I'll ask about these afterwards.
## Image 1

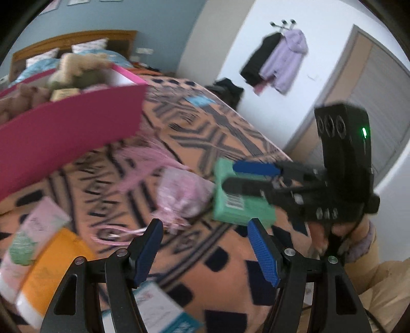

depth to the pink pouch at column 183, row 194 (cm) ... 19
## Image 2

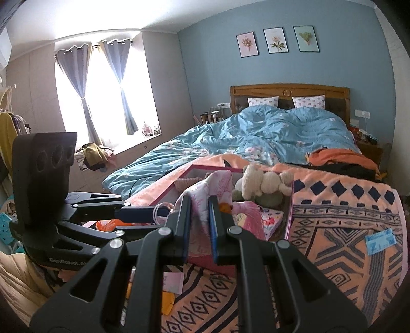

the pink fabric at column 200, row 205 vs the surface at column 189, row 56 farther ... surface at column 189, row 56
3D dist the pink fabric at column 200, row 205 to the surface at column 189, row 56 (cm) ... 309
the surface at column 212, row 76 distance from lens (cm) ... 240
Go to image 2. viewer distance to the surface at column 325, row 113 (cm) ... 120
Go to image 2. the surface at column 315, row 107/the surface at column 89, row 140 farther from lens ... surface at column 89, row 140
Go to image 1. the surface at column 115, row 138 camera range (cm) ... 20
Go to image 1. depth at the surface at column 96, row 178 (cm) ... 17
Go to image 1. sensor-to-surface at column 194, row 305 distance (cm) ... 12
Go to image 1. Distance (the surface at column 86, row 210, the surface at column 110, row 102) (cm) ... 14
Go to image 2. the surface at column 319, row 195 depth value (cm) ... 35
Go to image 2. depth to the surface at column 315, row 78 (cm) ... 139
